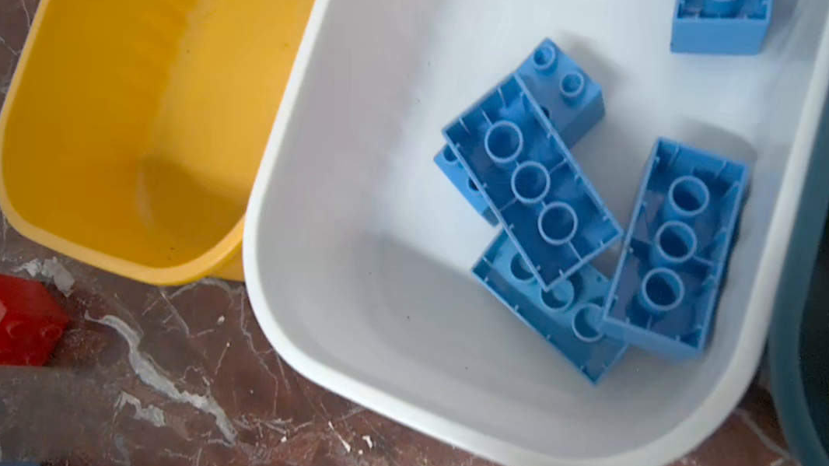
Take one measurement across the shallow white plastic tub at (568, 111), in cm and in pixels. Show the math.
Physical size: about 16.0 cm
Edges: (301, 42), (803, 172)
Size in pixels = sqrt((803 - 301)^2 + (172 - 42)^2) = 519 px
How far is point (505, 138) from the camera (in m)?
0.183
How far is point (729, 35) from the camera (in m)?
0.186
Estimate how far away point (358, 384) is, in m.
0.158
